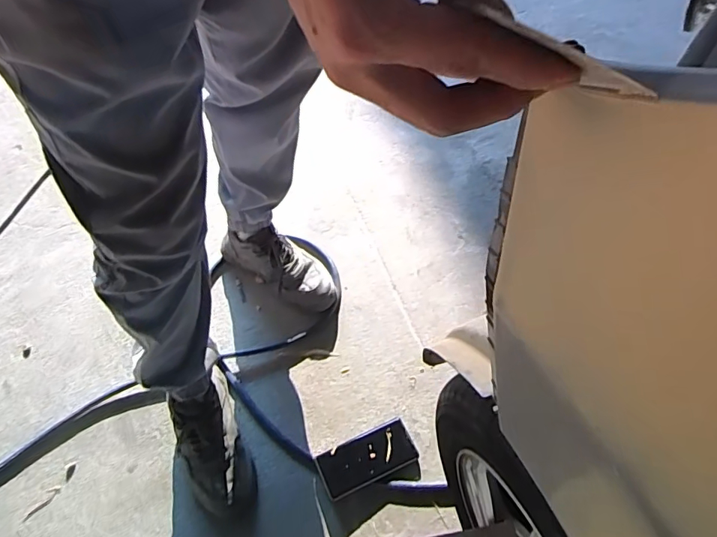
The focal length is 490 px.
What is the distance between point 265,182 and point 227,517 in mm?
546

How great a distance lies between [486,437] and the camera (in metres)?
0.49

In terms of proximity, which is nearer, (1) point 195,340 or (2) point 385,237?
(1) point 195,340

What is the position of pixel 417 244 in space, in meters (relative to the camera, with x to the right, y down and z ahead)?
(0.123, -0.051, 1.020)

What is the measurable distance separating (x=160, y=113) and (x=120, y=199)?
0.09 m

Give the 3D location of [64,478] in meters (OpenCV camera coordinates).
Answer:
(-0.482, 0.345, 0.799)

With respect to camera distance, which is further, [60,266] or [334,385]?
[60,266]

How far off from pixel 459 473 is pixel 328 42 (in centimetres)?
62.7

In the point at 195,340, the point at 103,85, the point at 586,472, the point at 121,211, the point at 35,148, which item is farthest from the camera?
the point at 35,148

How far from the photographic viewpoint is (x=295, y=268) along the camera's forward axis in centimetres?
92.1

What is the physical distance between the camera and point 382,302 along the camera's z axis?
96.1cm

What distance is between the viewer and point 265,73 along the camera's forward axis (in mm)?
601

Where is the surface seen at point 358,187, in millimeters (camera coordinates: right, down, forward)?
(1, -182, 1085)

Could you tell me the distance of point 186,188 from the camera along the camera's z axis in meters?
0.50

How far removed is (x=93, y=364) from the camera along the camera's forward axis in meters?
0.89

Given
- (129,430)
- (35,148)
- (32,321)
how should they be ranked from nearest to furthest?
(129,430) < (32,321) < (35,148)

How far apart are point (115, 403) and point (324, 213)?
1.843ft

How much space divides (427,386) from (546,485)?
57.5 centimetres

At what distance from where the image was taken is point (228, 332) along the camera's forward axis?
3.032 ft

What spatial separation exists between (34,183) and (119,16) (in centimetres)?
94.3

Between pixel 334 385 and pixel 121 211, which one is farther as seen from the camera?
pixel 334 385

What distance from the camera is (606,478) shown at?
0.777ft

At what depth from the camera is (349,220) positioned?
3.487ft
